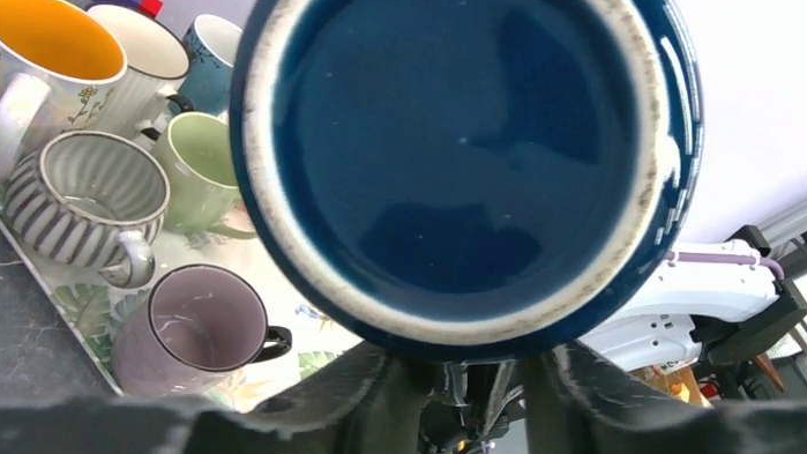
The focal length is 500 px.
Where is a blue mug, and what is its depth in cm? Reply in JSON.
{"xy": [466, 121], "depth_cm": 7.8}
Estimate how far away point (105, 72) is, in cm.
39.9
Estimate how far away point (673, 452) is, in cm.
4.4
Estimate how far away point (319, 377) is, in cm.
8.7
